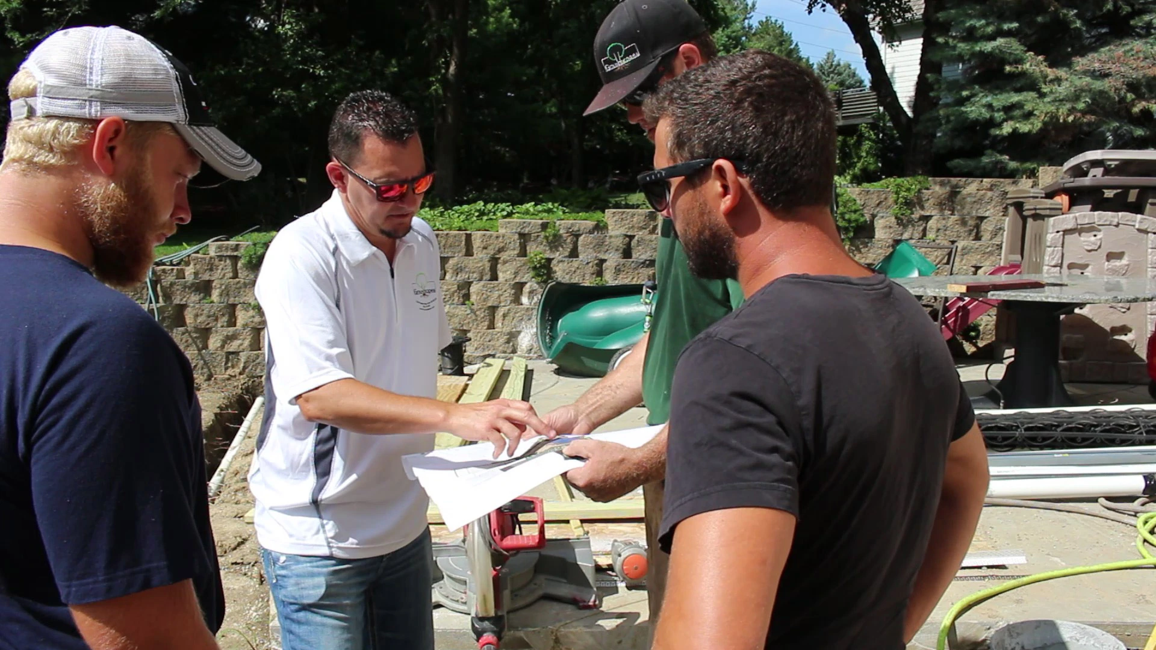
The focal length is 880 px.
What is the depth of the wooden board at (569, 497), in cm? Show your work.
Edge pixels: (559, 476), (581, 535)
Actual size ≈ 39.3 cm
Size in the image = √((581 - 559)² + (535 - 476)²) = 63 px
Distance = focal length × actual size / size in the image = 880 × 39.3 / 63 = 549.0 cm
